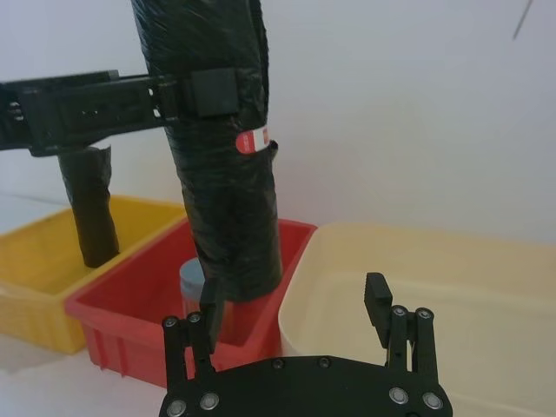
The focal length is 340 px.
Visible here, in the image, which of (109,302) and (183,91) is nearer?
(183,91)

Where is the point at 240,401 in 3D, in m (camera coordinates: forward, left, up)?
(0.098, 0.011, -0.056)

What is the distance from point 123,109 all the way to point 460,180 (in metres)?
0.405

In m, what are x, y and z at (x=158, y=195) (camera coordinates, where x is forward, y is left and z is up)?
(0.615, 0.218, 0.024)

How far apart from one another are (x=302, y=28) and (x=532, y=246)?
36.9 centimetres

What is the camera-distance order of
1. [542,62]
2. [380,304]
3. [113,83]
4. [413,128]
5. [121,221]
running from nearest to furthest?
[113,83], [380,304], [542,62], [413,128], [121,221]

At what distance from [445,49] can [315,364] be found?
14.85 inches

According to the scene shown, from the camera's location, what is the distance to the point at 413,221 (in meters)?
0.462

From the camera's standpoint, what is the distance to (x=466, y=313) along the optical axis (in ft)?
1.255

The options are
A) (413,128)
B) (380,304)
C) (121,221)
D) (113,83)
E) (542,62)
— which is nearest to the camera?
(113,83)

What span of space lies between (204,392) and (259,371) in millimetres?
18

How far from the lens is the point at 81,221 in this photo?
42.8 centimetres

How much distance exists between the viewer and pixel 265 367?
0.109 metres

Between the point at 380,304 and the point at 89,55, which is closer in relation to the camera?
the point at 380,304

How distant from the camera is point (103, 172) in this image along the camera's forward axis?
406 mm

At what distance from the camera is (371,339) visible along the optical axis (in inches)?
13.99

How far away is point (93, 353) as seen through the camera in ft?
0.998

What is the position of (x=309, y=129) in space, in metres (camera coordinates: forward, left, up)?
(0.465, -0.041, 0.108)

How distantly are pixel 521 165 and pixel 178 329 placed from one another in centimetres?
41.4

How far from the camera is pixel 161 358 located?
0.916ft

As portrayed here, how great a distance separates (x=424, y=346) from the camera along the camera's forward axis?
129 millimetres

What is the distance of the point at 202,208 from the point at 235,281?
0.161 feet
